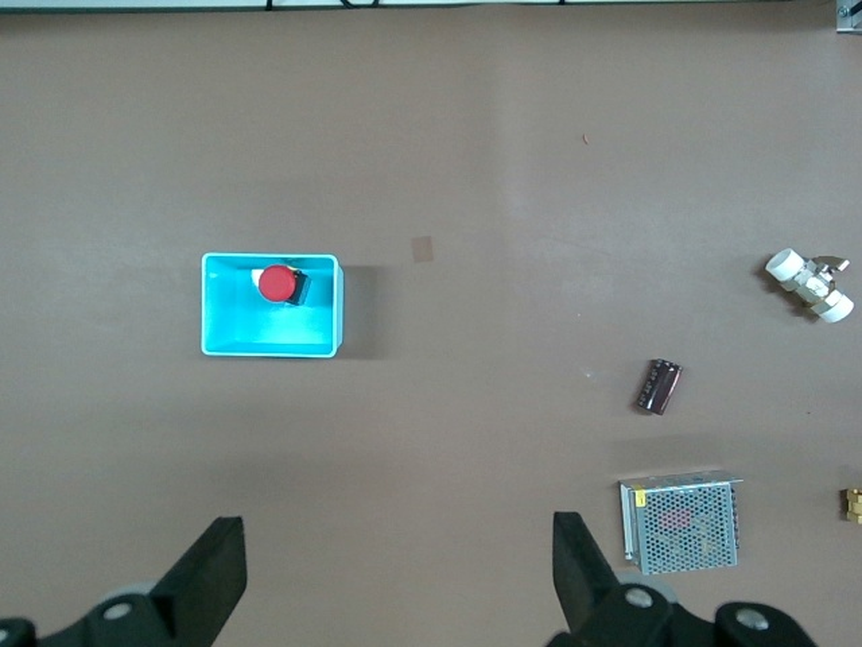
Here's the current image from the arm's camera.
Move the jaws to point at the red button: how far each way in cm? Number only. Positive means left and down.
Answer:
15.4, -7.6
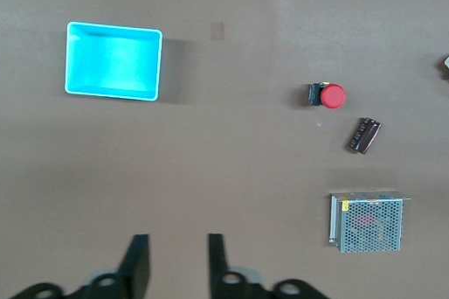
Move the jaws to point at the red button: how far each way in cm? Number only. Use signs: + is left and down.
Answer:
-21.7, -8.0
